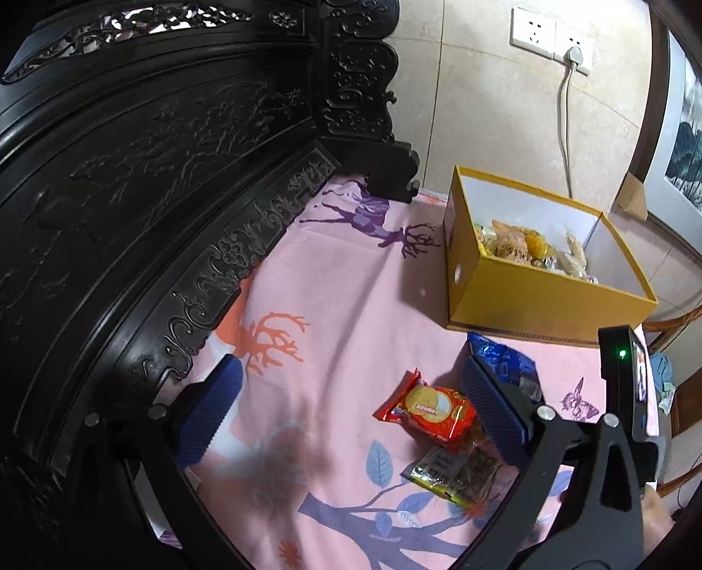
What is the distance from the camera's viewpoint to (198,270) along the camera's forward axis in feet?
0.809

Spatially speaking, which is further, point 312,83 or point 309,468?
point 312,83

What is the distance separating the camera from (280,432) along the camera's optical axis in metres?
0.215

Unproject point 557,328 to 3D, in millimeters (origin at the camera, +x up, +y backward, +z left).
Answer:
(-63, -265, -265)

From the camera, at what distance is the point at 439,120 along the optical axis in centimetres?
44.5

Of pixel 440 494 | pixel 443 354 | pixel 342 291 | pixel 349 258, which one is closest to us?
pixel 440 494

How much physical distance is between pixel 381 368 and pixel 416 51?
0.533m

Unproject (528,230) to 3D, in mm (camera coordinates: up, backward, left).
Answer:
(77, -356, -283)

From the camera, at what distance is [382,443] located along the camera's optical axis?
223 millimetres

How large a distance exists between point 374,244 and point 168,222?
0.299m

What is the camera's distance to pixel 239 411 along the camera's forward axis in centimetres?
23.7

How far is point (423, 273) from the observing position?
381 millimetres

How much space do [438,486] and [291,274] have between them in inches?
12.34

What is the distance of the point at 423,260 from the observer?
0.400m

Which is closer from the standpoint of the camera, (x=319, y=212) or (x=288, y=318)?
(x=288, y=318)

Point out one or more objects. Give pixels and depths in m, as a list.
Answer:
- snack-filled box (526, 302): 0.248 m
- biscuit packet (432, 410): 0.220 m
- carved headboard (153, 184): 0.181 m

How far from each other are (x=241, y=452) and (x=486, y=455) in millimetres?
231

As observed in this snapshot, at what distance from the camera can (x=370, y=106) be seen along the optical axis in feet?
1.311
